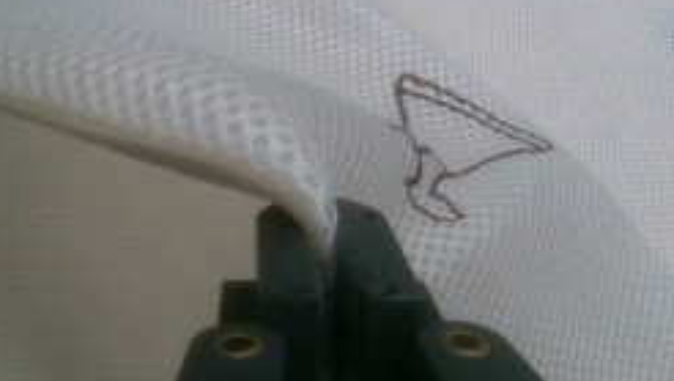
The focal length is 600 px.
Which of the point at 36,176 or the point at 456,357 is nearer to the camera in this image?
the point at 456,357

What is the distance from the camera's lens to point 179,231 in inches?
7.92

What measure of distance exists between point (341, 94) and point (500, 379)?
0.568ft

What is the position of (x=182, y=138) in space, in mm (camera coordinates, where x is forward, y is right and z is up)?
(106, -28, 9)

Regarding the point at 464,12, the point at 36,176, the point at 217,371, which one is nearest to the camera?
the point at 217,371

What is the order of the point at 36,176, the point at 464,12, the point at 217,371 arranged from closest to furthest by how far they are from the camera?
the point at 217,371 < the point at 36,176 < the point at 464,12

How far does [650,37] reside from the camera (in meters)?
0.338

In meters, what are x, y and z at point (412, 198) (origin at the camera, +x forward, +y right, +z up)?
(0.217, 0.026, -0.003)

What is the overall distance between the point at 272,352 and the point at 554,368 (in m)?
0.163

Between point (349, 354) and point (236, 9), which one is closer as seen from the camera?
point (349, 354)

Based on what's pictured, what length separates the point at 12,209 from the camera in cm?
18.7

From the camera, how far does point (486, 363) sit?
7.0cm

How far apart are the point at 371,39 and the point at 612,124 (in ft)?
0.445

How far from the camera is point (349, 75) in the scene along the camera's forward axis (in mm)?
233

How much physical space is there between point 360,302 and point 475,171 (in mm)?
161

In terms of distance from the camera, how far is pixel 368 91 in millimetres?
233

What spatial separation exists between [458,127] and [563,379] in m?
0.097

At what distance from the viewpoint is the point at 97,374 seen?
0.178 m

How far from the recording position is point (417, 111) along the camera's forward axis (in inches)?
9.27

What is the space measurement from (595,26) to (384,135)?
6.76 inches

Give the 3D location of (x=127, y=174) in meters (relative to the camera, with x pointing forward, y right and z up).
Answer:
(0.202, -0.074, 0.006)

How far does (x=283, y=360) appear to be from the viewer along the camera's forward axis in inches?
2.66

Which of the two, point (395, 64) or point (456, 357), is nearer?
point (456, 357)
